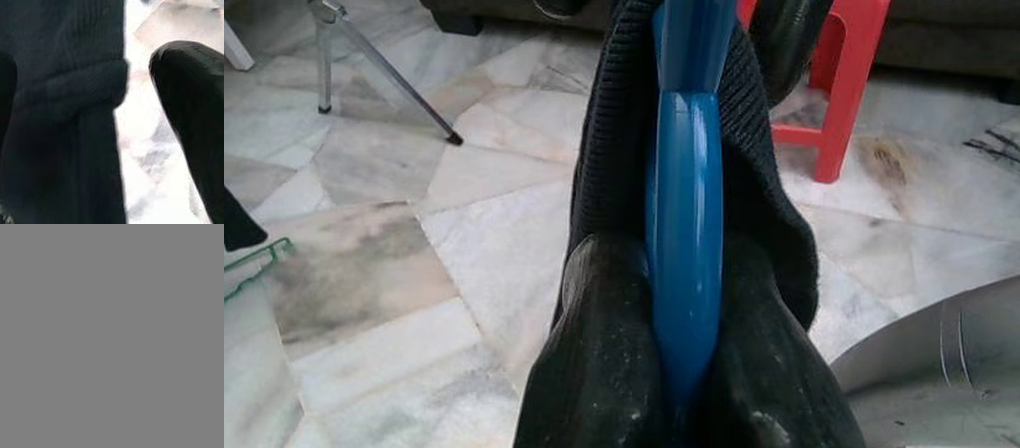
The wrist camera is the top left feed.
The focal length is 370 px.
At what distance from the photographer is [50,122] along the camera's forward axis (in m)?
0.100

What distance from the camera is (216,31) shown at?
111.6 cm

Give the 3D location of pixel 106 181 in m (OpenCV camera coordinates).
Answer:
(-0.002, 0.017, 0.094)

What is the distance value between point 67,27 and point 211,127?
0.045 m

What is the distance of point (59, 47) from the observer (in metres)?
0.099

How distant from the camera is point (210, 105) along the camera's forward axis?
0.251 feet

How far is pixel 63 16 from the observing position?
9.9cm

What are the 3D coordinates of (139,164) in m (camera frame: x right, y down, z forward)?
(0.066, 0.131, 0.956)

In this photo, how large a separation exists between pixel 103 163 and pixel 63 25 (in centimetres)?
3.8

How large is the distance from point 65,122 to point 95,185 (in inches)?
0.71

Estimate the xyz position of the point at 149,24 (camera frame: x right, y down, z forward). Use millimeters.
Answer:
(99, -239, 1043)

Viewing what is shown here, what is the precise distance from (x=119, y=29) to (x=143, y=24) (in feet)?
3.167

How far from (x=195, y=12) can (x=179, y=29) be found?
81 mm

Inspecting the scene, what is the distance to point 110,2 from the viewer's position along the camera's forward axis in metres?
0.097

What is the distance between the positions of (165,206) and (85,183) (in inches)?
35.42

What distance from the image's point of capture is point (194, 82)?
83 mm

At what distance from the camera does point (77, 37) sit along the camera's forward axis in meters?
0.097

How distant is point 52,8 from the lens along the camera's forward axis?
0.100 metres
